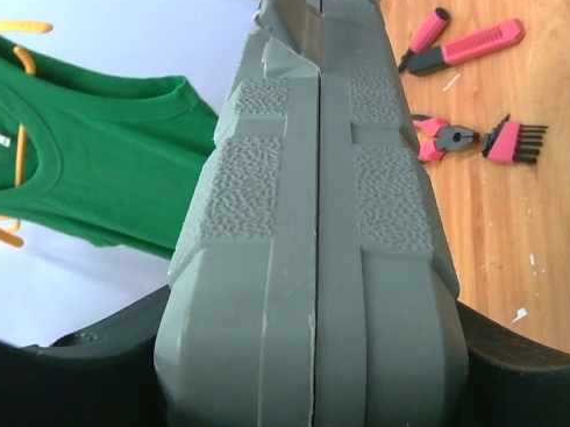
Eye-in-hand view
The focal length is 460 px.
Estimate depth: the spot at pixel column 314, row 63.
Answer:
10.8 cm
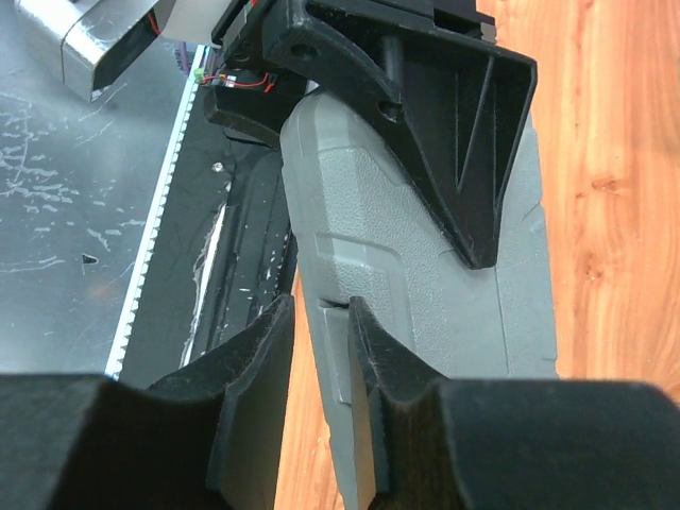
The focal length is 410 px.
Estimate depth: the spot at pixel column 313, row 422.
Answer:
34.7 cm
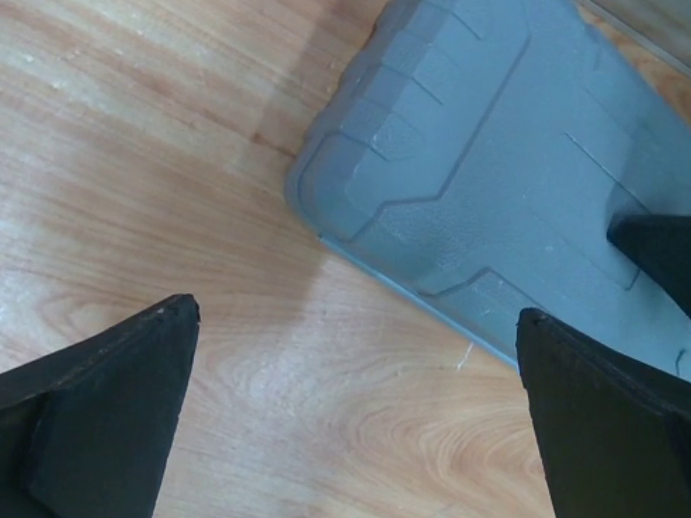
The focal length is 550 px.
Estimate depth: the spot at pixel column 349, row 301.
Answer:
22.3 cm
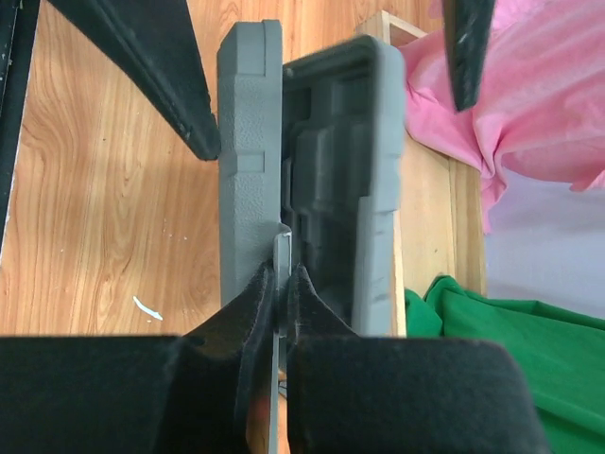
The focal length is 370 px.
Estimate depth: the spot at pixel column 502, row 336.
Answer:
47.2 cm
